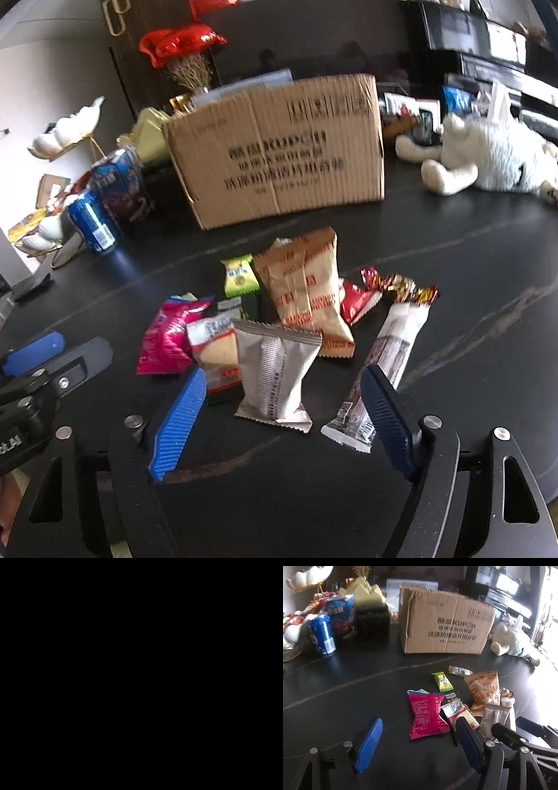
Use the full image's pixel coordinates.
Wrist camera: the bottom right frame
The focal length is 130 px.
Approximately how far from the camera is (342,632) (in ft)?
1.000

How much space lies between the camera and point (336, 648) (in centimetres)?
29.0

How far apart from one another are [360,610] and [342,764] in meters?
0.392

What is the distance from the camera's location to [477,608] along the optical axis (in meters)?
0.238

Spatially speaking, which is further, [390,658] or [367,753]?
[390,658]

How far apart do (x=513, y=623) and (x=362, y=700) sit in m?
0.785

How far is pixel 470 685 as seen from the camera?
21.1 centimetres

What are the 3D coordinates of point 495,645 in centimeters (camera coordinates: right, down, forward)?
(25.2, -11.1, 36.6)

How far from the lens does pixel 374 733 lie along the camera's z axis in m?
0.090

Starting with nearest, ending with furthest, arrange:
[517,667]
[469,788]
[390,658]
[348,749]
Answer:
[348,749]
[469,788]
[390,658]
[517,667]

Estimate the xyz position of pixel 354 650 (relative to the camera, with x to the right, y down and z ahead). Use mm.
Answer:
(-170, -73, 297)

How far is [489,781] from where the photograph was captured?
0.129 feet

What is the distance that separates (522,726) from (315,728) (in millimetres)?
335

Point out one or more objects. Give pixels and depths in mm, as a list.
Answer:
- blue snack bag (341, 612): 265 mm
- black box (373, 621): 335 mm
- blue can (322, 635): 227 mm
- tan bag (483, 687): 199 mm
- small green packet (443, 682): 241 mm
- cardboard box (446, 624): 260 mm

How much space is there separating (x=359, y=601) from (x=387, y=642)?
21.1cm

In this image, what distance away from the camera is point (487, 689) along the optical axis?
7.72 inches

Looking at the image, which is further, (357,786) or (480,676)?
(480,676)

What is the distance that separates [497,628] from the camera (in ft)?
1.365
